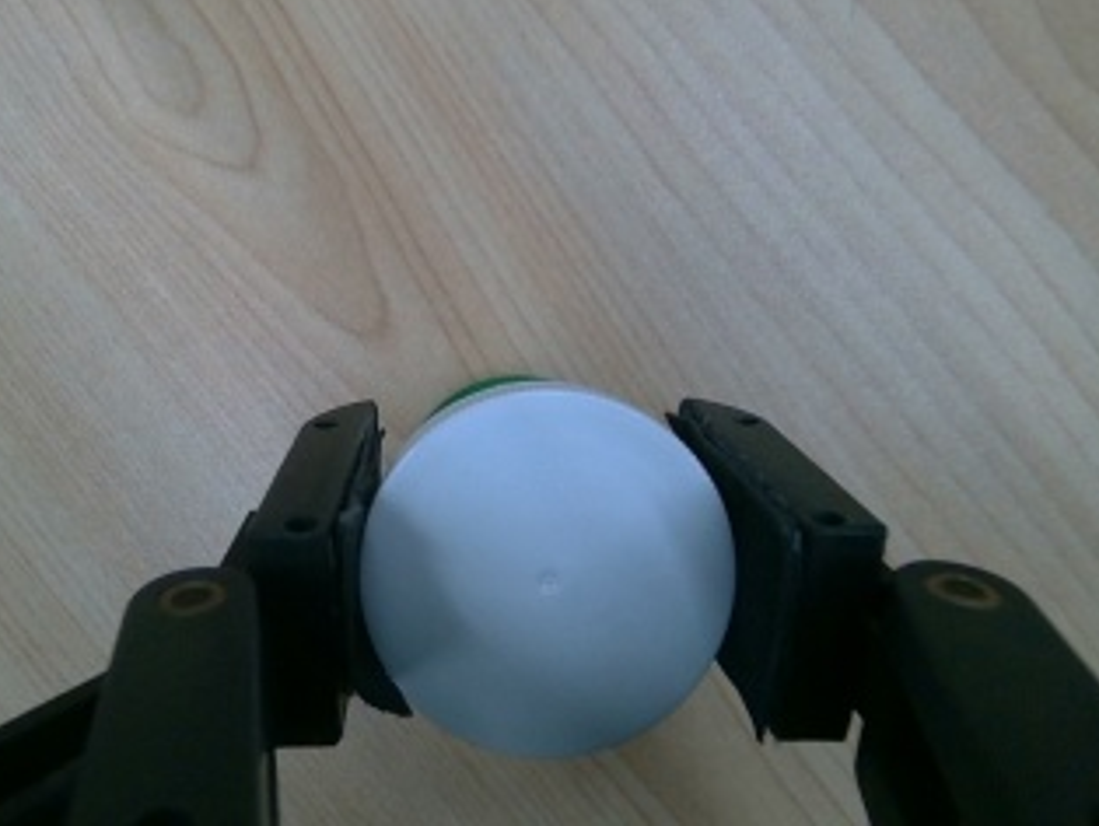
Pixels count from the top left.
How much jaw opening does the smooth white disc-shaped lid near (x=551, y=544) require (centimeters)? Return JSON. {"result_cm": 3.7}
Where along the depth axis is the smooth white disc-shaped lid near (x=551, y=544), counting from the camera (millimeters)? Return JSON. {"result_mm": 73}
